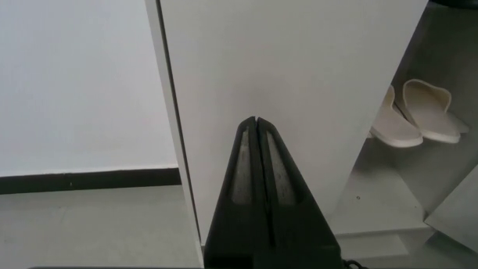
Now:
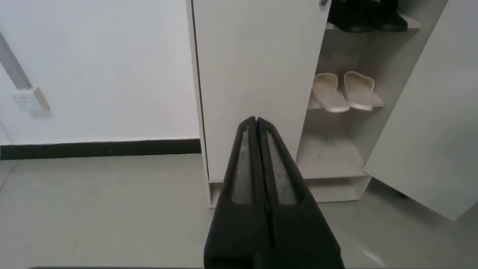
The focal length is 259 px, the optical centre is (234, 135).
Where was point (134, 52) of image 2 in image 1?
[86, 53]
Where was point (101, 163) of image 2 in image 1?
[58, 201]
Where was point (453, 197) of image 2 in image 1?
out of view
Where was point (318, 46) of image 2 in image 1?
[403, 36]
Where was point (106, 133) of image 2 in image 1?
[62, 162]
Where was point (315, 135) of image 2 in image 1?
hidden
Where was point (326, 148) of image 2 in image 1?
[366, 186]
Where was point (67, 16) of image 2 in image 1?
out of view
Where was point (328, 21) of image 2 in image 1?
out of view
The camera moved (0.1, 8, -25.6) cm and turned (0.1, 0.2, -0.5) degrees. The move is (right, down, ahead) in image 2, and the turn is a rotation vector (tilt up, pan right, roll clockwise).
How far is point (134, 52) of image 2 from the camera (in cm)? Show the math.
Match in image 1: (86, 53)
Lens distortion: small
Corrected for the turn = (86, 53) rotated by (-0.1, -0.2, 0.5) degrees = (86, 52)
Parallax in x = 86 - 134 = -48 px
Pixels from centre = 86 - 234 = -148 px
Depth = (focal length × move right - pixels from centre × move ahead) / parallax = (259 × 0.1 - (-148) × (-25.6)) / (-48) = (25.9 - 3788.8) / (-48) = -3762.9 / (-48) = 78.4 cm
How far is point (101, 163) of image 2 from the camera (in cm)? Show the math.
Match in image 1: (58, 201)
Lens distortion: small
Corrected for the turn = (58, 201) rotated by (-0.1, -0.2, 0.5) degrees = (56, 200)
Parallax in x = 56 - 101 = -45 px
Pixels from centre = 56 - 234 = -178 px
Depth = (focal length × move right - pixels from centre × move ahead) / parallax = (259 × 0.1 - (-178) × (-25.6)) / (-45) = (25.9 - 4556.8) / (-45) = -4530.9 / (-45) = 100.7 cm
